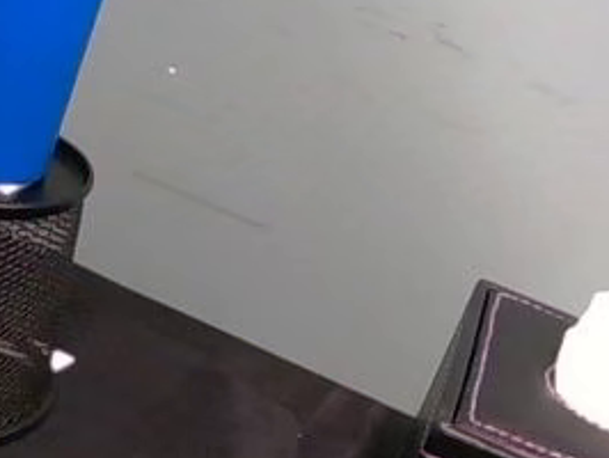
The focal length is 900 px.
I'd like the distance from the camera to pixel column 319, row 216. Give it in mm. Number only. 700
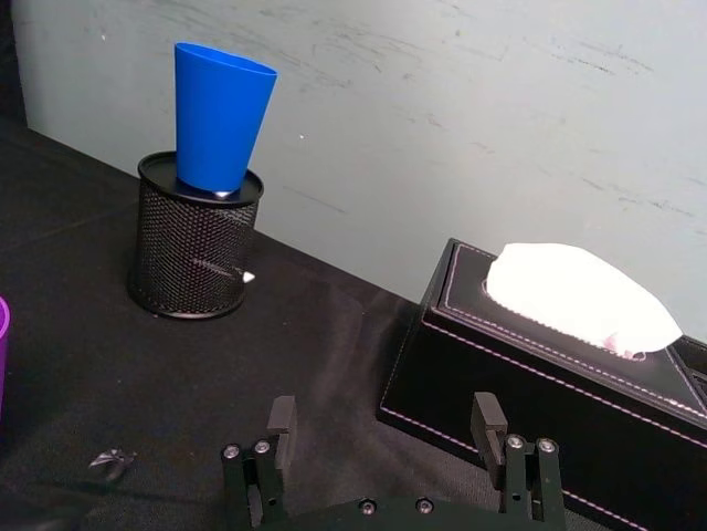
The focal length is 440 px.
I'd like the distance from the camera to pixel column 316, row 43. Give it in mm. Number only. 629
